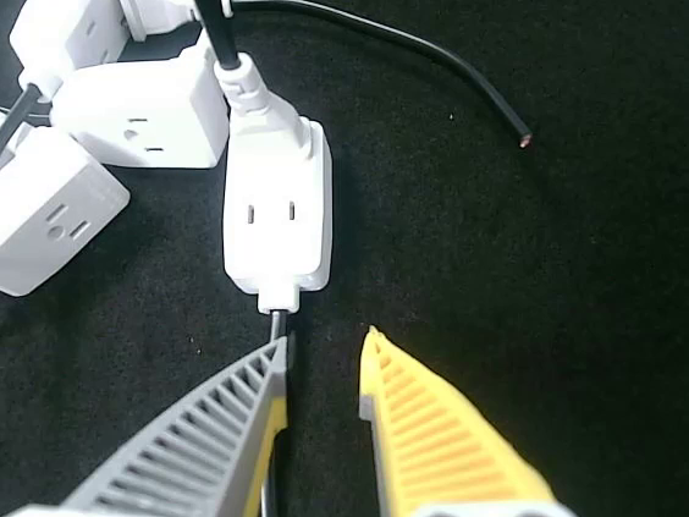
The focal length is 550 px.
Q1. Depth-wise, how much farther is point [599, 34] than the white plug seen at [244, 87]? No need to be exact.
A1. 6 centimeters.

Q2. Depth-wise, how much farther is point [419, 12] than the white two-slot outlet socket seen at [277, 215]? No need to be exact.
A2. 5 centimeters.

Q3. Depth-wise, how much farther is point [643, 500] than point [441, 417]? No need to be exact.
A3. 4 centimeters.

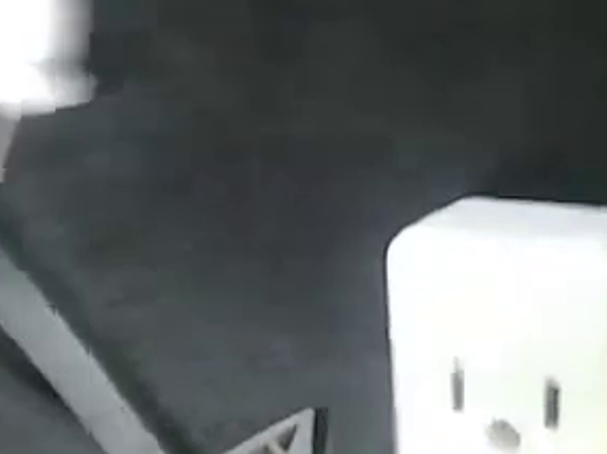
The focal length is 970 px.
Q4. Depth-wise, how much farther is point [5, 241] than point [463, 239]? No need to be exact.
A4. 4 centimeters.

